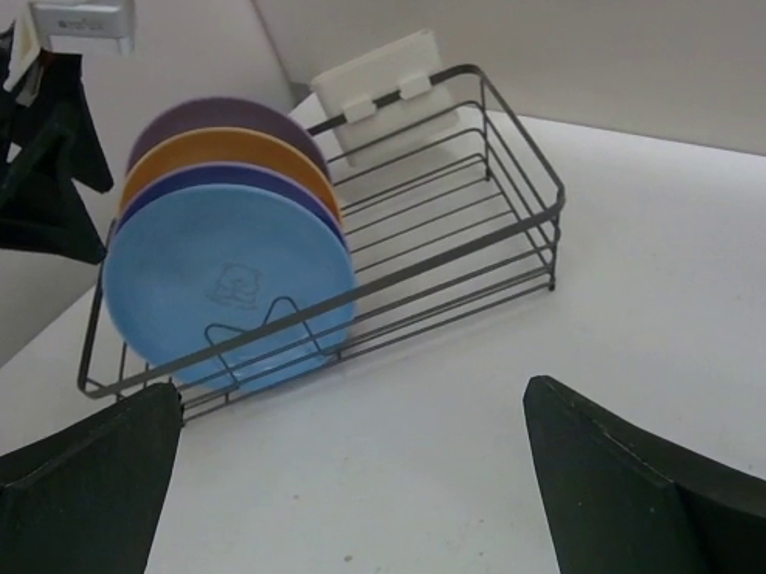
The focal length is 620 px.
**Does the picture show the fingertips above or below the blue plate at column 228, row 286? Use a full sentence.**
The fingertips appear below the blue plate at column 228, row 286 in the picture.

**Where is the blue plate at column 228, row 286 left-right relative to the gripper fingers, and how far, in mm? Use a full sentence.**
To line the gripper up with the blue plate at column 228, row 286, it needs to move 110 mm left.

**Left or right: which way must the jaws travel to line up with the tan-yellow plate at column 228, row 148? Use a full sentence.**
From the hand's current position, the tan-yellow plate at column 228, row 148 is to the left.

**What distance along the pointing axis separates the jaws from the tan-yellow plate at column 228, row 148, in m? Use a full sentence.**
Projected onto the approach axis, the distance from the fingertips to the tan-yellow plate at column 228, row 148 comes to 0.331 m.

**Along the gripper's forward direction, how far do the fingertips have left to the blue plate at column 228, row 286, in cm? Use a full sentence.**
Counting only the direction the gripper points, the blue plate at column 228, row 286 is ahead of the jaw tips by 25.2 cm.

